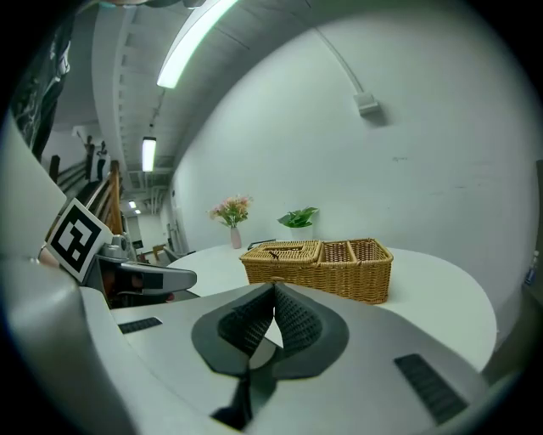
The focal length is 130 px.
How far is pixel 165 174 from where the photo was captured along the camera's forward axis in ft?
10.70

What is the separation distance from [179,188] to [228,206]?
262.8 cm

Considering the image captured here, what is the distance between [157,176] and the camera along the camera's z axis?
3123 millimetres

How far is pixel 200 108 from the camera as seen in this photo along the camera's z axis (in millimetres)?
1423

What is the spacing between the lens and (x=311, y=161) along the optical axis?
61.7 cm

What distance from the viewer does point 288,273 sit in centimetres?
24.9

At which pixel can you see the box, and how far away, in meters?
(319, 265), 0.222 meters

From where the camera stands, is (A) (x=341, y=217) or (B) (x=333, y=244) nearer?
(B) (x=333, y=244)

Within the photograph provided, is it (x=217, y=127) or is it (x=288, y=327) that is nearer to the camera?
(x=288, y=327)

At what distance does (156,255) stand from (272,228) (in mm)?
5063

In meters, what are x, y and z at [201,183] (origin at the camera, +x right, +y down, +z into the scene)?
(-0.960, -0.463, 1.543)

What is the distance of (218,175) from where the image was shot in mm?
1216

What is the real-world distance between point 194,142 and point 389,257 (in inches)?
92.44

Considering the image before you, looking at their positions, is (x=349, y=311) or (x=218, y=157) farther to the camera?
(x=218, y=157)

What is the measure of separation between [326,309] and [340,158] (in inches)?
25.10

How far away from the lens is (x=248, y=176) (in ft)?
3.06

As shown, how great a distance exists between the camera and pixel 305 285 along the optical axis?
9.24 inches

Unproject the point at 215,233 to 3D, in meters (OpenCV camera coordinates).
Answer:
(-0.682, 0.168, 1.431)
